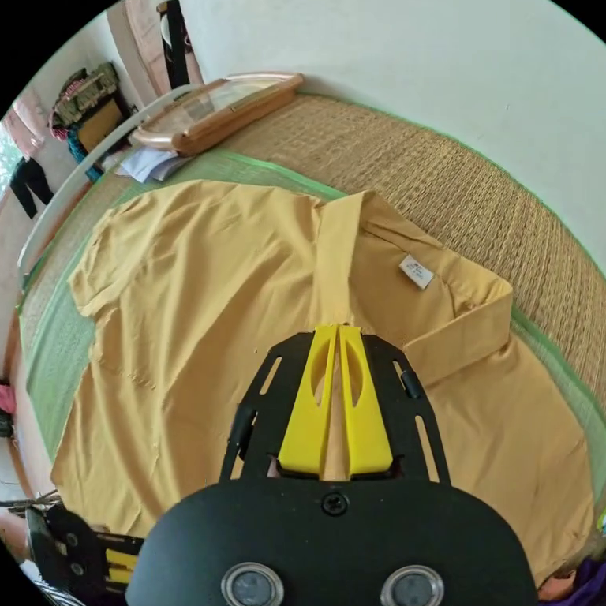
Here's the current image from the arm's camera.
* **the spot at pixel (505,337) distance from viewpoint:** 6.5 inches
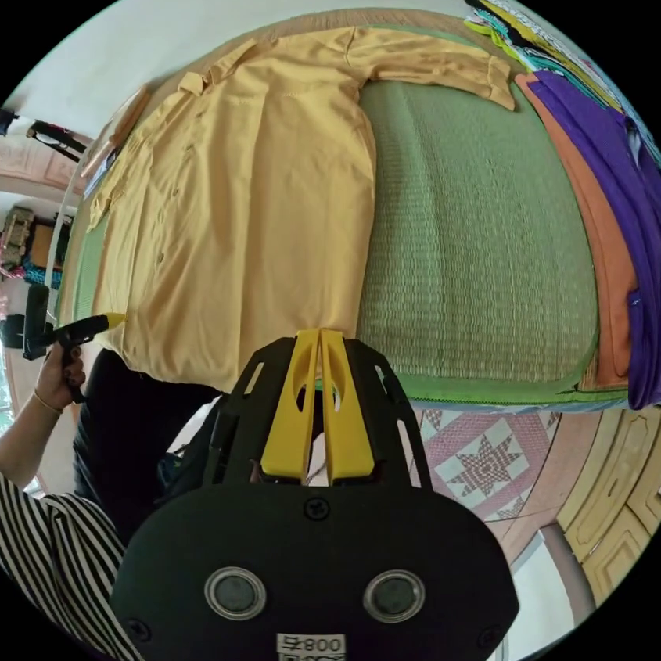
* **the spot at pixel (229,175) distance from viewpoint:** 9.3 inches
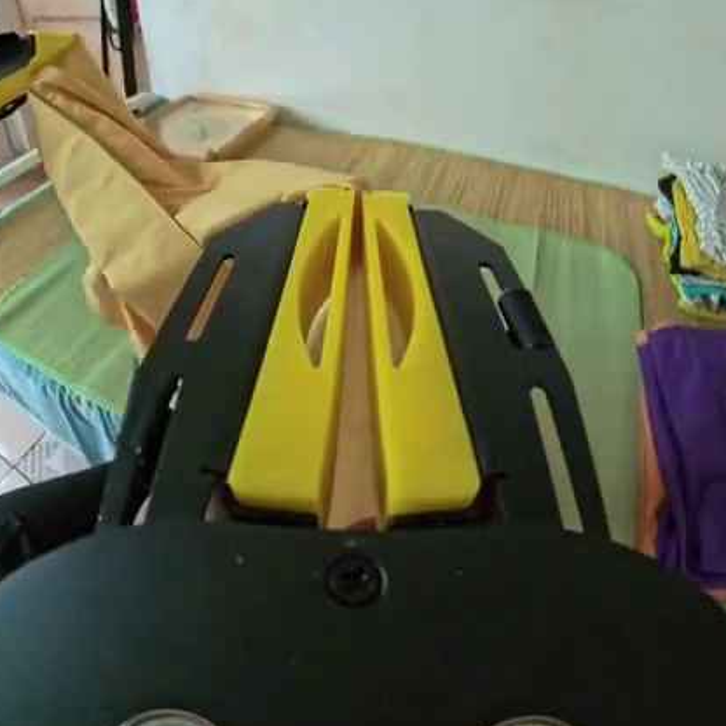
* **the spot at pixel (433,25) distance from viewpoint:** 43.9 inches
